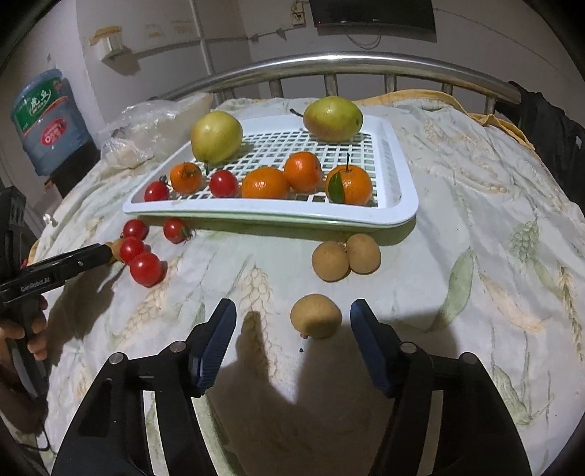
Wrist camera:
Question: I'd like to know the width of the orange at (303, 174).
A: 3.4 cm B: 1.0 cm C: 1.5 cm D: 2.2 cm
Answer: A

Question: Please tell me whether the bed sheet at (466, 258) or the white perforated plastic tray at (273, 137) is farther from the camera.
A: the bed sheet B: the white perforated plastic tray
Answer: B

